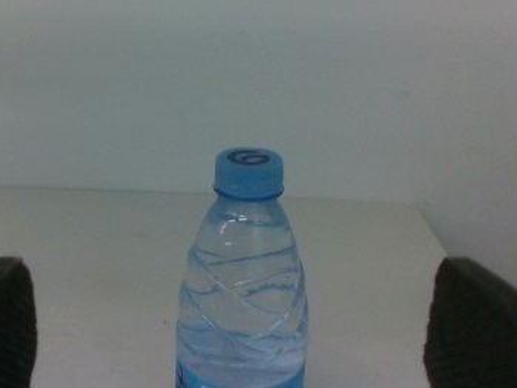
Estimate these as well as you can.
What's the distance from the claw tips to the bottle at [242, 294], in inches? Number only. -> 7.3
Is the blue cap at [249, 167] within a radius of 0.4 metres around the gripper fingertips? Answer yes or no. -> Yes
